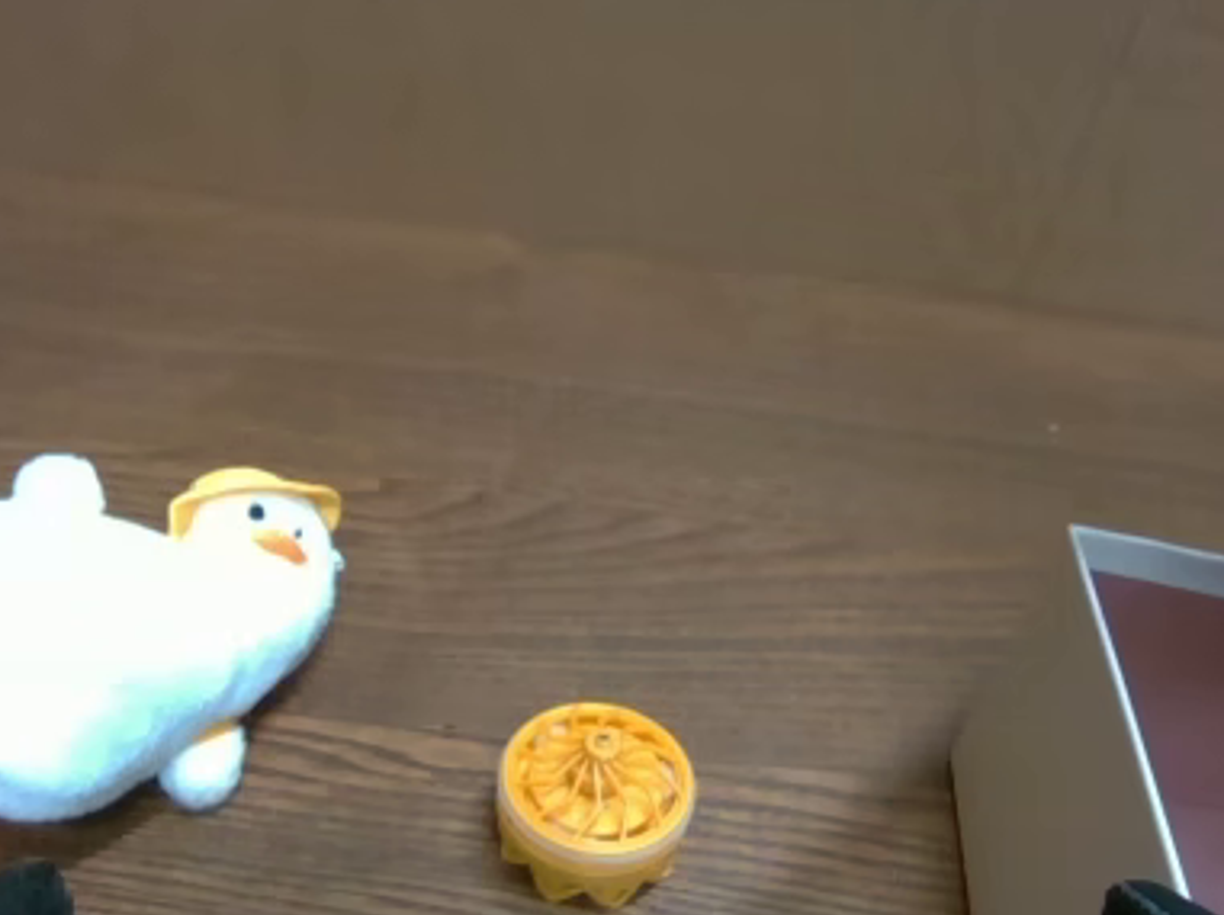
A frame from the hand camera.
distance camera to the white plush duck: 23.5 cm
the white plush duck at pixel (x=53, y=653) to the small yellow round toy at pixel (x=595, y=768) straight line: 13.4 cm
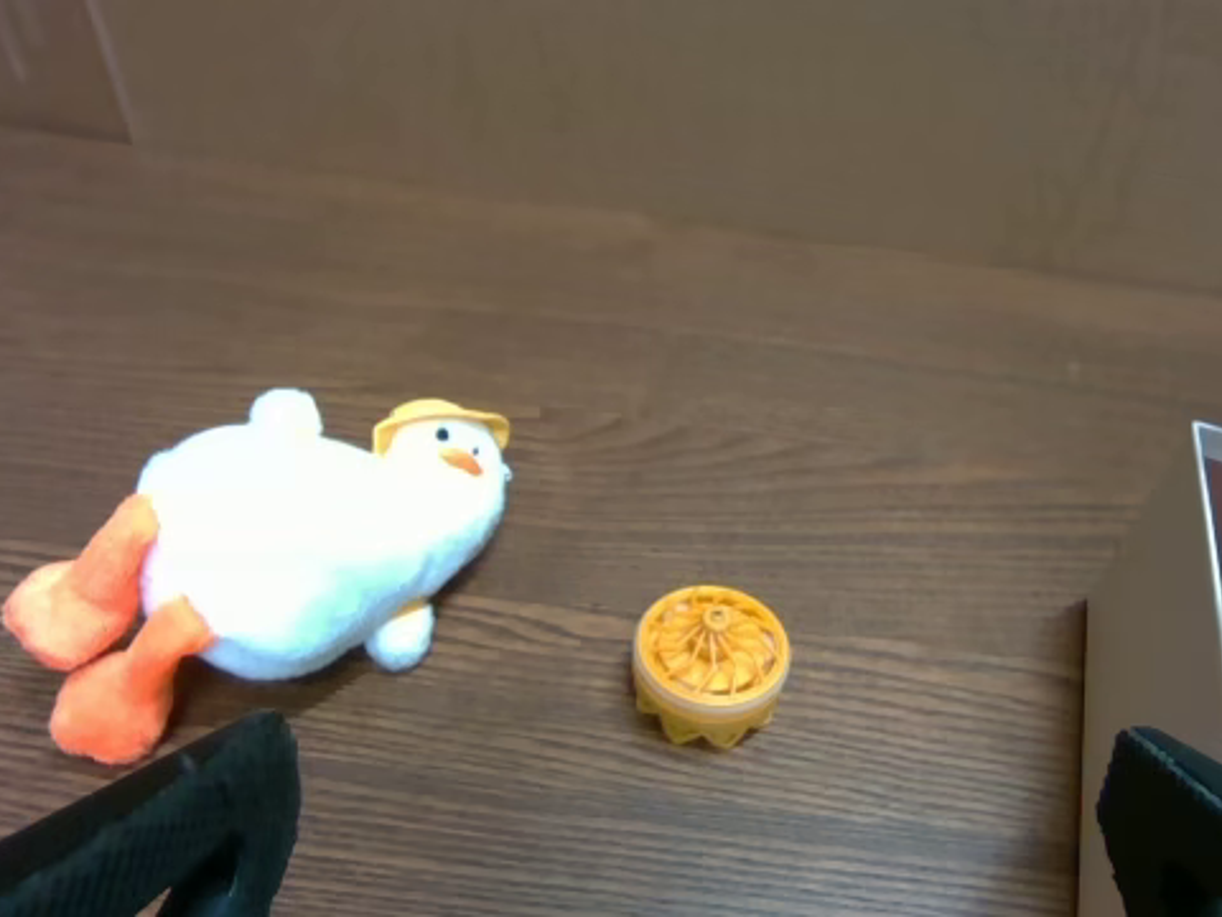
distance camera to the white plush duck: 23.6 cm
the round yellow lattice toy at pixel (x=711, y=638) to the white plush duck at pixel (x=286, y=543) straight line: 13.3 cm
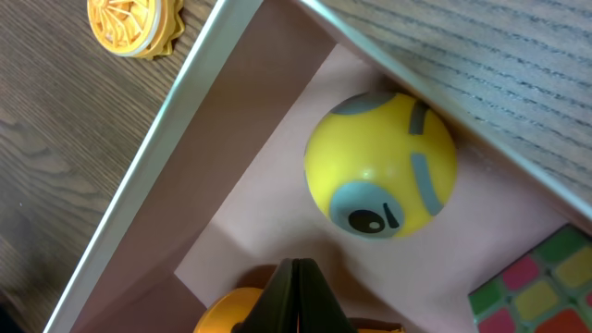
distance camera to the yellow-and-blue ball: 9.5 cm
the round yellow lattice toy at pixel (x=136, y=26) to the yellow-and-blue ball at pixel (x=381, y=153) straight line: 15.0 cm
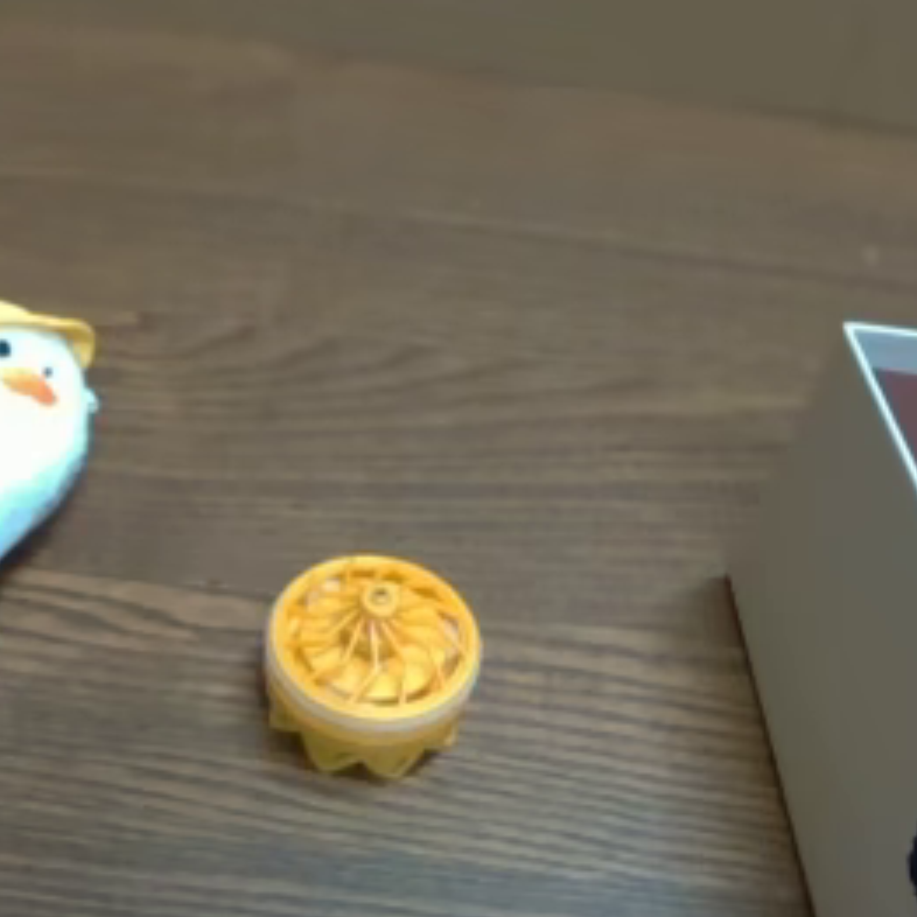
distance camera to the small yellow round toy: 27.6 cm
